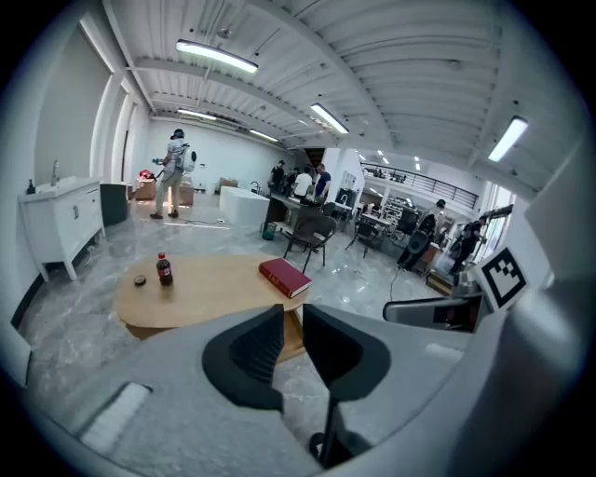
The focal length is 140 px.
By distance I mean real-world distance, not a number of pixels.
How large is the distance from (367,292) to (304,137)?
17.821ft

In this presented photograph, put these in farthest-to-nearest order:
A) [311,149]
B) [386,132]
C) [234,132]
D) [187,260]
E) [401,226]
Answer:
1. [311,149]
2. [234,132]
3. [401,226]
4. [386,132]
5. [187,260]

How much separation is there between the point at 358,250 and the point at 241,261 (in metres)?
2.878

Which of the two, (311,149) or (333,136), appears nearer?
(333,136)

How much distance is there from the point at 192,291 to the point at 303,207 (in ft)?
5.469

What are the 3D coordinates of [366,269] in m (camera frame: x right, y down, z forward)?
(1.243, 0.585, 2.280)

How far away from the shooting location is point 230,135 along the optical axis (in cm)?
427.4

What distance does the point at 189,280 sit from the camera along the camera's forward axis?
59.0 cm

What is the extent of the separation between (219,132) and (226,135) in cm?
28.8

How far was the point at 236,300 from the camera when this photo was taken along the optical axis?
1.924 ft

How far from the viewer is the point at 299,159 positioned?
19.518 ft

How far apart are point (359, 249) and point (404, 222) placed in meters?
1.621

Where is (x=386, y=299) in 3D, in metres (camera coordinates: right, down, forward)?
(1.202, 0.839, 1.594)

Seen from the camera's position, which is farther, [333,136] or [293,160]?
[293,160]

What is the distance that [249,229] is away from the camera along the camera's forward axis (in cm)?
262.7

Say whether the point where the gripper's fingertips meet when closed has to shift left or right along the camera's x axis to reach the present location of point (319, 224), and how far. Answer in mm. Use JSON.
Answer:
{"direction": "right", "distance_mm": 353}

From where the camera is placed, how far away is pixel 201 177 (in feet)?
14.369

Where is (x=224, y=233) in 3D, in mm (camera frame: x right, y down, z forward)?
(-1153, -45, 2198)

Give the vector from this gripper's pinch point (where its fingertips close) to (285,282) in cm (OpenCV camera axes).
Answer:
(-5.8, 19.3, 61.4)

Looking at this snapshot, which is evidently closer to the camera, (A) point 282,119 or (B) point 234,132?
(A) point 282,119

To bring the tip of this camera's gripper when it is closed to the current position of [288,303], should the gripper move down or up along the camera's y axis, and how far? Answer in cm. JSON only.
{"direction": "down", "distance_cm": 27.7}

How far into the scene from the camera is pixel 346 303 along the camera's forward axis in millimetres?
1405

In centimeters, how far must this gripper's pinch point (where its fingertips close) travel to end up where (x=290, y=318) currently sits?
69.7

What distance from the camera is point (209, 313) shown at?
478mm

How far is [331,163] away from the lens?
4.570 m

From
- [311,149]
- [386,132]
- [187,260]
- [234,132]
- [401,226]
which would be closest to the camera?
[187,260]

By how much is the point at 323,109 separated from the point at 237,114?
9.544 ft
